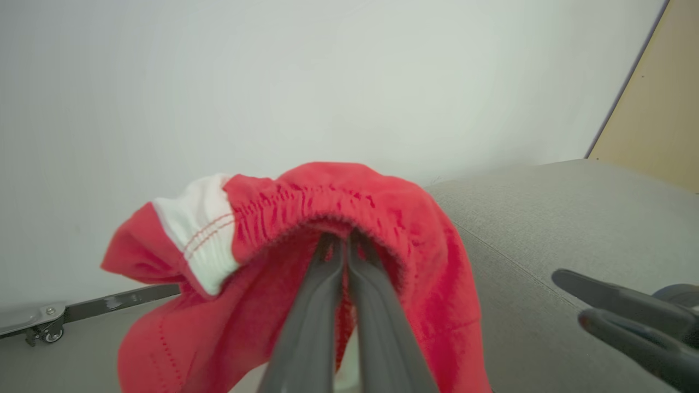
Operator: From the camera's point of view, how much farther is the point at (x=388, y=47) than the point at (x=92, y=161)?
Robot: 174 mm
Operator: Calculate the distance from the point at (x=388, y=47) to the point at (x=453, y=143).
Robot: 430 mm
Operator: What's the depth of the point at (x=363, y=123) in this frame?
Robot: 725 mm
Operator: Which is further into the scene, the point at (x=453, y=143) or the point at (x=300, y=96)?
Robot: the point at (x=453, y=143)
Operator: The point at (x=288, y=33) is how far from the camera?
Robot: 534 mm
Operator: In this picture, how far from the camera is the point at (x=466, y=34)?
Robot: 739 mm
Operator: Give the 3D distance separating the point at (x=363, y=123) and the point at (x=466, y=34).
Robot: 395 mm
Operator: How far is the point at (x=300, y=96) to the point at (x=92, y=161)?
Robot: 424 mm
